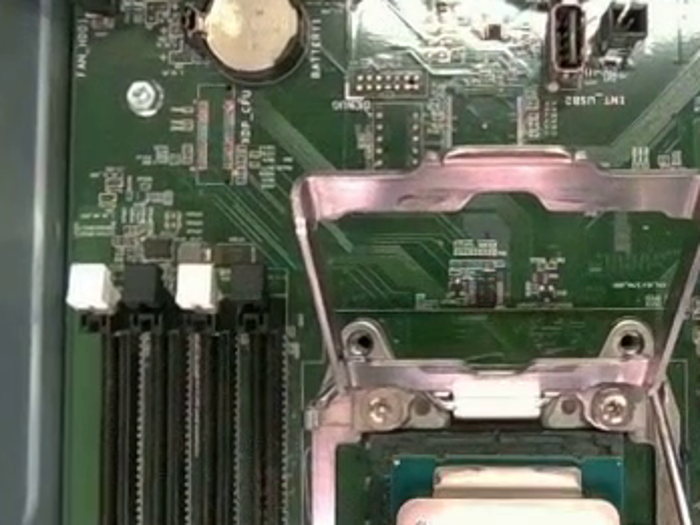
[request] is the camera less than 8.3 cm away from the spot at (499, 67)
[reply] No
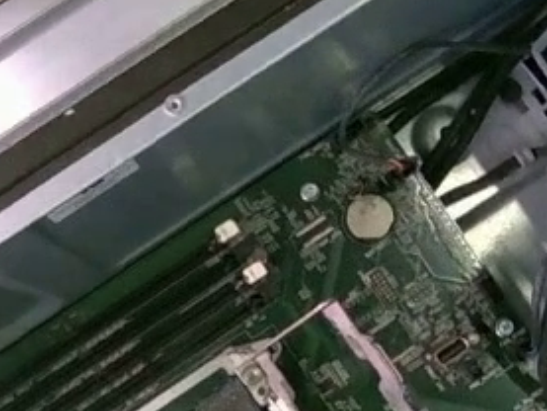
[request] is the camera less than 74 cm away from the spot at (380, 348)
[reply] Yes
